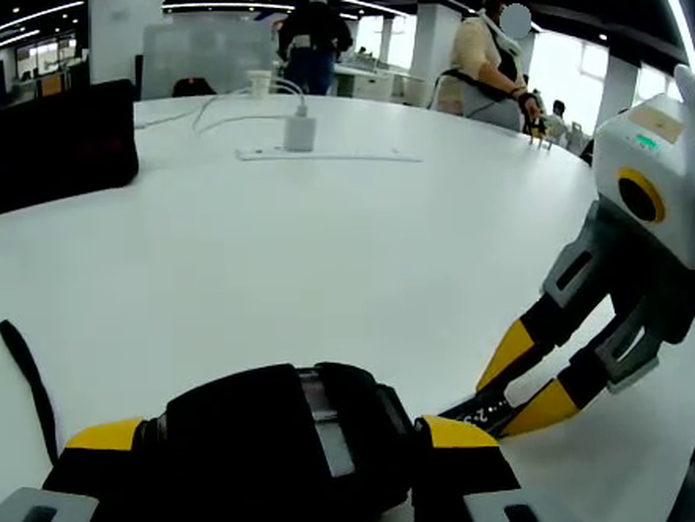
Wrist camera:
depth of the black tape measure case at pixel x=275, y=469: 2.4 in
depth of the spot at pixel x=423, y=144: 26.8 in
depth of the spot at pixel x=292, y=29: 86.9 in
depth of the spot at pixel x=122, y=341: 6.6 in
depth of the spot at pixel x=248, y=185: 14.5 in
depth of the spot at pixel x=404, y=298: 9.9 in
